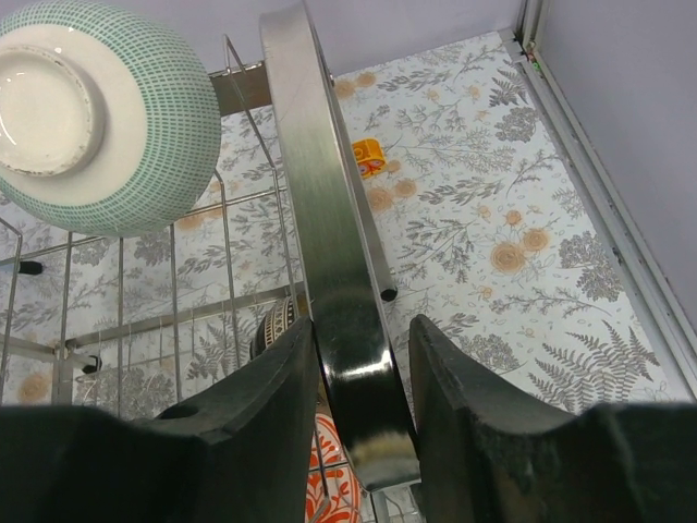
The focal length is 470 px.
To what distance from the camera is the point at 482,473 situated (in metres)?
0.057

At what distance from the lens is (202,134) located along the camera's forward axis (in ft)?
0.698

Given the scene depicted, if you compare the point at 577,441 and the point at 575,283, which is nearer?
the point at 577,441

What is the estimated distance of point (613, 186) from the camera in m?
0.572

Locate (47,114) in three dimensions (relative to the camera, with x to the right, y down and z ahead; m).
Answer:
(-0.115, -0.056, 0.184)

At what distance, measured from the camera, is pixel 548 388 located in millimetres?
493

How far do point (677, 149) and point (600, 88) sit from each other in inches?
5.70

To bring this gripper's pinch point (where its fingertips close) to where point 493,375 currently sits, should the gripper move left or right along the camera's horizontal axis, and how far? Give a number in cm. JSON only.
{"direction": "right", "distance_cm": 2.4}

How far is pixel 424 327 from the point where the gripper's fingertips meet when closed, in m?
0.025

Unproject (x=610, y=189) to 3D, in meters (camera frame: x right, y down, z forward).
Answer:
(0.326, -0.090, 0.571)

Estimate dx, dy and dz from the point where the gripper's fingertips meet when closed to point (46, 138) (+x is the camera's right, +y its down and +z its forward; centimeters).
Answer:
(-12.1, -6.7, 3.6)

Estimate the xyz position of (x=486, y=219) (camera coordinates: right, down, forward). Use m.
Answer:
(0.173, -0.052, 0.584)

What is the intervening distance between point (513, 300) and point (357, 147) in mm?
272

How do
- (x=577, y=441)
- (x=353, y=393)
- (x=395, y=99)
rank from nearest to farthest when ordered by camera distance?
(x=577, y=441) → (x=353, y=393) → (x=395, y=99)

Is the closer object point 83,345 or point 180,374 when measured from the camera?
point 180,374

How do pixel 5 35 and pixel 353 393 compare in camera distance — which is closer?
pixel 353 393

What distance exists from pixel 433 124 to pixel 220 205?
1.038ft

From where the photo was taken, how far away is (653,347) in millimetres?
491

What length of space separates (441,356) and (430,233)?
0.495m

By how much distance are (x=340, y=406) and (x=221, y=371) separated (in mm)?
474

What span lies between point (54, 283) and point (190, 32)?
1.262 ft

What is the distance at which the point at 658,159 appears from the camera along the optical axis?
0.498 metres

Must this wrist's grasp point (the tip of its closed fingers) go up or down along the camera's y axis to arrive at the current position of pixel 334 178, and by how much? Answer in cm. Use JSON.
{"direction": "up", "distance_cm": 4.5}

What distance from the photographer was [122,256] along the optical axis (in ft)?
1.939

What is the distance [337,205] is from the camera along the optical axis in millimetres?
141

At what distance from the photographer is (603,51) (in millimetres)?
543

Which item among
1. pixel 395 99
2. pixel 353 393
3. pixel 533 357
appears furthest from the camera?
pixel 395 99
